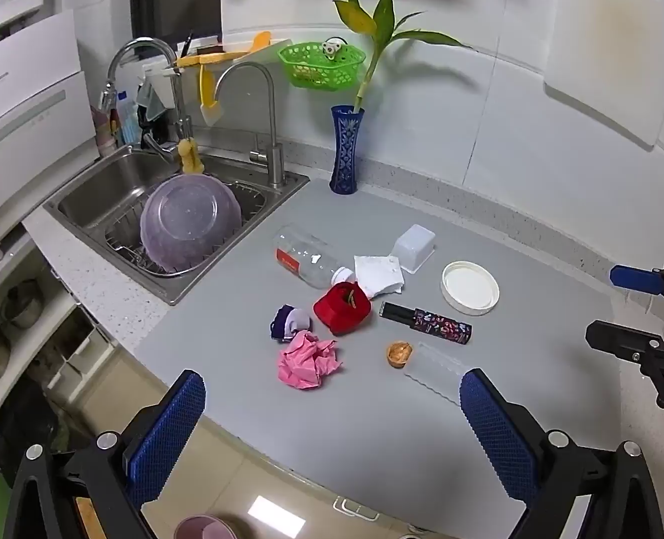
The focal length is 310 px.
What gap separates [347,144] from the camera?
1.764 ft

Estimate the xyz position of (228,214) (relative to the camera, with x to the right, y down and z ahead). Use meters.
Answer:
(-0.191, -0.103, 0.538)

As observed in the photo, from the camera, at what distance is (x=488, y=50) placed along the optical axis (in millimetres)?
361

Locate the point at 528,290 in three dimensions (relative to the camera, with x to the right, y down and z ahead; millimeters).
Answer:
(340, 31, 452)

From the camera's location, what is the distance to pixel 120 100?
0.750 m

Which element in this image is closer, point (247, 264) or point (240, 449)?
point (247, 264)

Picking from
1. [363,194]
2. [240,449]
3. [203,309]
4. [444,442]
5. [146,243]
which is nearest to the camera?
[444,442]

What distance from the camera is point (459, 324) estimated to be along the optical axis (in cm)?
37.4

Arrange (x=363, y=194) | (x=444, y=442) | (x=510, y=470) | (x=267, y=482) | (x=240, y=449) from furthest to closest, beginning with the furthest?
(x=240, y=449)
(x=267, y=482)
(x=363, y=194)
(x=444, y=442)
(x=510, y=470)

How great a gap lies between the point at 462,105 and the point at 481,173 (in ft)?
0.451

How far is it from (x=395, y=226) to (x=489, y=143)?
0.239 metres

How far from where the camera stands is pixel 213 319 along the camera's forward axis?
0.390m

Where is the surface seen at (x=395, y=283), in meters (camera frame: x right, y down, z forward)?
(0.088, 0.019, 0.421)

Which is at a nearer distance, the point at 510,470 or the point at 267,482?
the point at 510,470

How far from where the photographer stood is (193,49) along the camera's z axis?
1.826 feet

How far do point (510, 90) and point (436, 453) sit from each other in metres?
0.549

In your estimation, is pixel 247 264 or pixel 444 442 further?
pixel 247 264

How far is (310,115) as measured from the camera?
61.1 centimetres

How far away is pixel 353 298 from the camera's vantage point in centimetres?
39.2

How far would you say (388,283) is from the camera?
16.56 inches

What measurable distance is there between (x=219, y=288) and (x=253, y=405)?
0.187 m

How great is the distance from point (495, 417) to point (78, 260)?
682 millimetres

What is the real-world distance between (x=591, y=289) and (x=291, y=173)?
0.697 m
